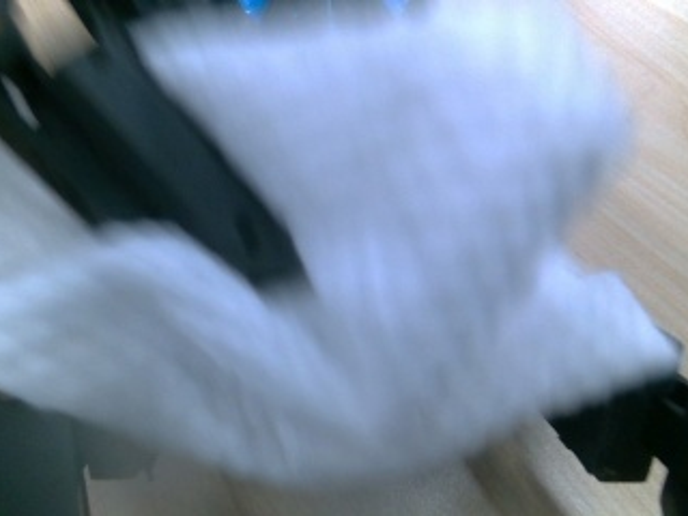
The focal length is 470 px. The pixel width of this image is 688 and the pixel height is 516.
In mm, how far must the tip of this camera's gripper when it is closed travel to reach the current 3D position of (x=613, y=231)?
76

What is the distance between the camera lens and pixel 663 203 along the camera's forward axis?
5.32 inches

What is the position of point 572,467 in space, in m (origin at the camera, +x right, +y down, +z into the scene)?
(0.047, 0.043, 0.099)

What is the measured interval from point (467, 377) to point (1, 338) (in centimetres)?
5.4

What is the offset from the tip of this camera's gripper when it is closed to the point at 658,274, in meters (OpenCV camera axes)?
(0.080, -0.004, 0.011)

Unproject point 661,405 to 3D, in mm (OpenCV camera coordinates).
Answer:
(47, 22, 73)

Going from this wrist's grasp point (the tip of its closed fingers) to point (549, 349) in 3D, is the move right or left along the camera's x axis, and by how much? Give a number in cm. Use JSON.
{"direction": "right", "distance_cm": 2.8}

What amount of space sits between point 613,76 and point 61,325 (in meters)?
0.178

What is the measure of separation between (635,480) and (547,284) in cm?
4.1

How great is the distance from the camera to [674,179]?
14.0 centimetres

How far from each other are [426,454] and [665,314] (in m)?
0.086

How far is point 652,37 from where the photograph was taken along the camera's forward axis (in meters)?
0.173

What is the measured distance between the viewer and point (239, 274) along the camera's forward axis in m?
0.052

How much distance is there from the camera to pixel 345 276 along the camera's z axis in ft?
0.179

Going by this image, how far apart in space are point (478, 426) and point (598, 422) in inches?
0.92

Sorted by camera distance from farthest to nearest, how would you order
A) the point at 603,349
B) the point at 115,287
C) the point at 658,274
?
1. the point at 658,274
2. the point at 603,349
3. the point at 115,287

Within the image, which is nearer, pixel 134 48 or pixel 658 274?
pixel 134 48

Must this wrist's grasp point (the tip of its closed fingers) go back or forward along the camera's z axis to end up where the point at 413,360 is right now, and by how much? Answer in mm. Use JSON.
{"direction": "back", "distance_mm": 55}

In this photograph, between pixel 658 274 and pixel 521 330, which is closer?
pixel 521 330

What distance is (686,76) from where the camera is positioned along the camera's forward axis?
163mm

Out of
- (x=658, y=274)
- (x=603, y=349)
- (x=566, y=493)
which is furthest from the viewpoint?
(x=658, y=274)

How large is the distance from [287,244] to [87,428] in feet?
0.119

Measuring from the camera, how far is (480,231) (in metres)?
0.057

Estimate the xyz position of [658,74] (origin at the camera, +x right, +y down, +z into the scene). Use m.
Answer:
(0.103, -0.061, 0.163)

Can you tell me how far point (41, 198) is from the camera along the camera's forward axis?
5.7 cm

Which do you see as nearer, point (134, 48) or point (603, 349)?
point (134, 48)

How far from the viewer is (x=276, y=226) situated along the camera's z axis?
5.2cm
